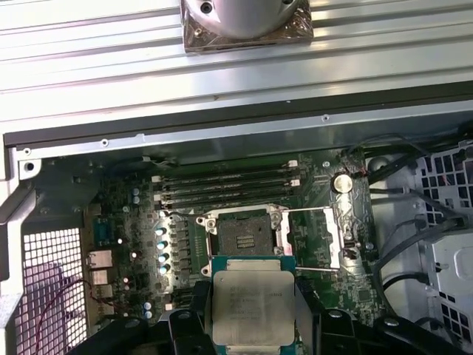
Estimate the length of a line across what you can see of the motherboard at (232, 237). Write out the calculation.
True size: about 30.6 cm
Edges: (93, 237), (375, 237)
Size in the image = 375 - 93 = 282 px
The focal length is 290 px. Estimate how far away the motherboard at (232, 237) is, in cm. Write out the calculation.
Depth = focal length * true size / size in the image = 290 * 30.6 / 282 = 31.5 cm
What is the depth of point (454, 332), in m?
0.301
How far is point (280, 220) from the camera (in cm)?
31.8
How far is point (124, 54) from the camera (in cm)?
36.9
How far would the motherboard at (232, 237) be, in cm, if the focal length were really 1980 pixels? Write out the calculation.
Depth = focal length * true size / size in the image = 1980 * 30.6 / 282 = 214.9 cm
